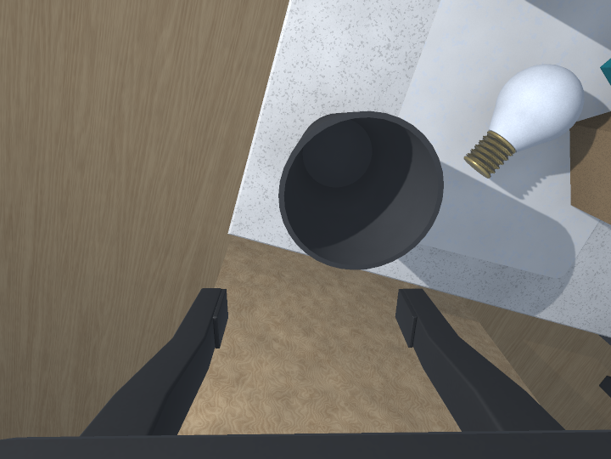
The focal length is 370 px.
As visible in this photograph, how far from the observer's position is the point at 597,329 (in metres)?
0.39

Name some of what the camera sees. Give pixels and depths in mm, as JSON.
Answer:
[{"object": "cup", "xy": [361, 189], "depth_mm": 294}, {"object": "bulb", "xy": [529, 115], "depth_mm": 251}]

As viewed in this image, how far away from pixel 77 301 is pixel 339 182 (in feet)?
4.52

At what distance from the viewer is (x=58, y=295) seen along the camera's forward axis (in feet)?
4.39

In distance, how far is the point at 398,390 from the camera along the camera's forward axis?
580 millimetres

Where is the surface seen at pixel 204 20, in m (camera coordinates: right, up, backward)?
(-0.275, 0.566, -1.016)

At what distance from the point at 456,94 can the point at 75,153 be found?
1189 millimetres

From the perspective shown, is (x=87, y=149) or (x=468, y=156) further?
(x=87, y=149)

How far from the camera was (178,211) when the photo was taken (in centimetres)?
122.9

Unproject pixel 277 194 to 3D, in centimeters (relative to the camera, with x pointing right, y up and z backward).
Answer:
(-2.4, 3.0, -31.6)

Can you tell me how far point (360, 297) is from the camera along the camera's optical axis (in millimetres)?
802

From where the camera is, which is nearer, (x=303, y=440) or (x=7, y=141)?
(x=303, y=440)

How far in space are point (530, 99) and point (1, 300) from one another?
66.23 inches

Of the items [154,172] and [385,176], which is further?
[154,172]

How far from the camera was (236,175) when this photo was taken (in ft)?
3.90

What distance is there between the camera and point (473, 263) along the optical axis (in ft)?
1.15

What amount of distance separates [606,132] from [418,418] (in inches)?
17.36

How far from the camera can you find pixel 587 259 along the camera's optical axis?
35.4 cm
